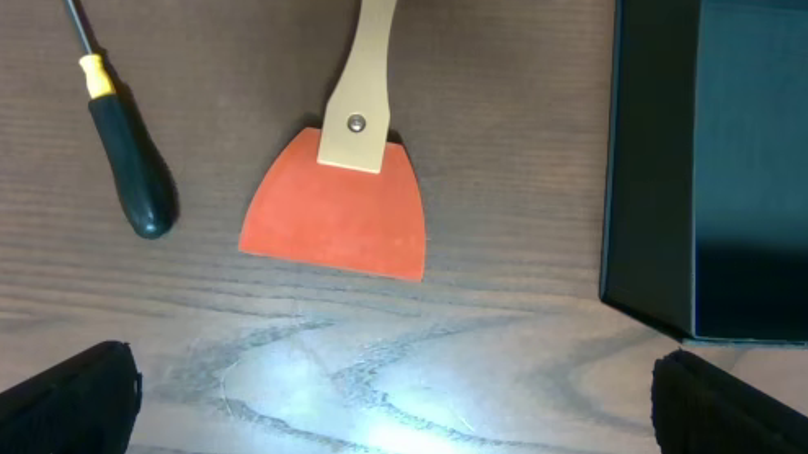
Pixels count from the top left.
> Working up from the photo's lower edge, would the beige handle be met later than the orange scraper?
Yes.
> Which is nearer to bumping into the top border of the picture: the orange scraper or the beige handle?
The beige handle.
